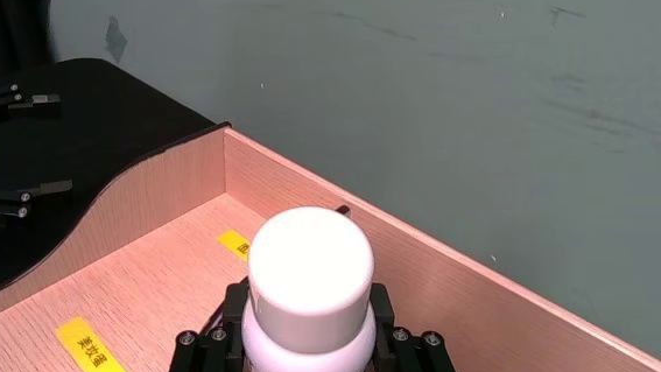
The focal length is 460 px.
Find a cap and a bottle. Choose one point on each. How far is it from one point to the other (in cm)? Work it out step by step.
Cap: at (309, 253), depth ~ 12.3 cm
Bottle: at (307, 325), depth ~ 11.4 cm
Difference across the image ~ 1.6 cm
Depth difference = 12.3 - 11.4 = 0.9 cm
Straight-line distance = sqrt(difference across the image**2 + depth difference**2) = sqrt(1.6**2 + 0.9**2) = 1.8 cm
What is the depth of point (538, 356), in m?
0.20
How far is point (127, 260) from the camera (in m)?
0.28
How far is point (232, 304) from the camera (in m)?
0.15
